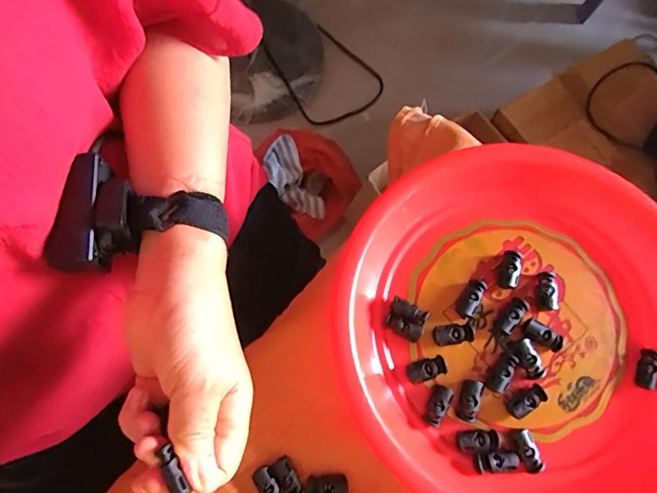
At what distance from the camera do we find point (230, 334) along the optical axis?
271 mm

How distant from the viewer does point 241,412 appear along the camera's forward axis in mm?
266

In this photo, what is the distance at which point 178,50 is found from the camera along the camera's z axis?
30.0cm

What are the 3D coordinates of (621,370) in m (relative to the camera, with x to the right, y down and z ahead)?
(0.206, 0.087, 0.335)

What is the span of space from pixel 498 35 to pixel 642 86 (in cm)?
41.8

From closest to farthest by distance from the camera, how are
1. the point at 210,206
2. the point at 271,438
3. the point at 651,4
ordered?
the point at 210,206 < the point at 271,438 < the point at 651,4

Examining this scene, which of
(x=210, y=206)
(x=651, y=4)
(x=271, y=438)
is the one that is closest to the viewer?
(x=210, y=206)

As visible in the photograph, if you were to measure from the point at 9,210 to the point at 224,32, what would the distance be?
0.165 m

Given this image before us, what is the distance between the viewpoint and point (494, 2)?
109.1cm

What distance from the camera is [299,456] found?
12.64 inches

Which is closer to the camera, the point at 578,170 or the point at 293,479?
the point at 293,479

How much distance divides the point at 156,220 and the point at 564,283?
29.1 cm

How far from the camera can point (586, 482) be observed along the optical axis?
1.008 feet

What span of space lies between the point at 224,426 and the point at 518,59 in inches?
43.08

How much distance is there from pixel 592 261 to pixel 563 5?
0.977 meters

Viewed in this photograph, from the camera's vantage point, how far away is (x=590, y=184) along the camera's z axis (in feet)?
1.157

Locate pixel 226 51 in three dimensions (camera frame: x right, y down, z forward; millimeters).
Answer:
(-69, -131, 311)

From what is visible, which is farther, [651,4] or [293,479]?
[651,4]

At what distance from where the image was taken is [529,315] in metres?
0.338

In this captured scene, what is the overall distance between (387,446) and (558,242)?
0.199 meters

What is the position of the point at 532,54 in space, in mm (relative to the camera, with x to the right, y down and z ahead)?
(460, -435, 1071)

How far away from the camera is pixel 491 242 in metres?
0.355

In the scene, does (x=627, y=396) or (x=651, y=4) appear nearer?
(x=627, y=396)
